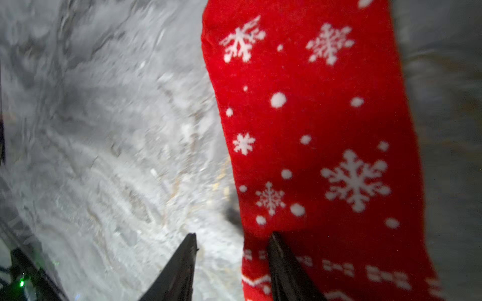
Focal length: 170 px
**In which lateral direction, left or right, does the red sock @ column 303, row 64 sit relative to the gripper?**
Right.

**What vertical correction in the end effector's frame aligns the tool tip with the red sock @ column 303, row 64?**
8.5 cm up.

